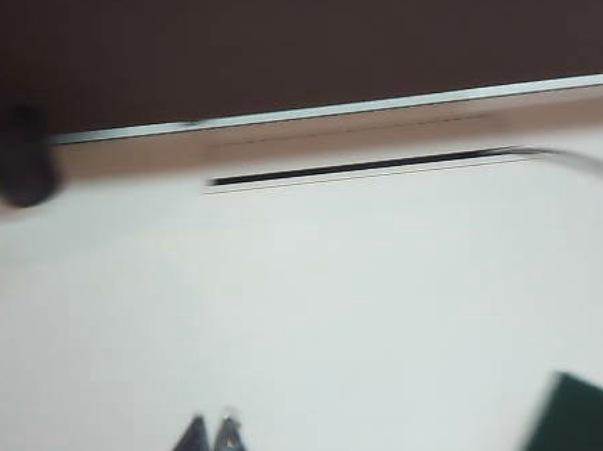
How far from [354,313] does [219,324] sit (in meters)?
0.118

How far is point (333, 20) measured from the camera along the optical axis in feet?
2.257

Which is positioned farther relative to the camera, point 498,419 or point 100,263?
point 100,263

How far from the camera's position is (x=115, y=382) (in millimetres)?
495

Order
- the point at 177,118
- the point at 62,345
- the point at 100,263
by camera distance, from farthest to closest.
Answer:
1. the point at 177,118
2. the point at 100,263
3. the point at 62,345

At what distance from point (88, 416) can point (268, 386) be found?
0.140m

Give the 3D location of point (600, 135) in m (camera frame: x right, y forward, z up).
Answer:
(0.342, 0.715, 0.103)

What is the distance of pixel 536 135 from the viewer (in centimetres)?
72.4

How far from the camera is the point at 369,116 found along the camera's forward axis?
2.574ft

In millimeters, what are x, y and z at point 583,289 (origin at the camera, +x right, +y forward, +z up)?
(240, 540, -54)

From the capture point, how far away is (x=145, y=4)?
65.9 cm

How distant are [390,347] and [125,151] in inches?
17.45

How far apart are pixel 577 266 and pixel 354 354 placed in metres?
0.222

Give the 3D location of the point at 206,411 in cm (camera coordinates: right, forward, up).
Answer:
(-7.3, 46.9, -14.1)

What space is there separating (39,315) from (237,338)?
190 millimetres

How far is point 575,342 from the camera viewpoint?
0.497 meters

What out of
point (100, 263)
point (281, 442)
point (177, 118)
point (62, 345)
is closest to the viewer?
point (281, 442)

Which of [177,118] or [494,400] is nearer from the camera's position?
[494,400]

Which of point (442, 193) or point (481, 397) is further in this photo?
point (442, 193)

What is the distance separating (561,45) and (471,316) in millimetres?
388

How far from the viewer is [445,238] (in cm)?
60.1

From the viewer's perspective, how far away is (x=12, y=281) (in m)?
0.597

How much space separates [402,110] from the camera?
2.561ft
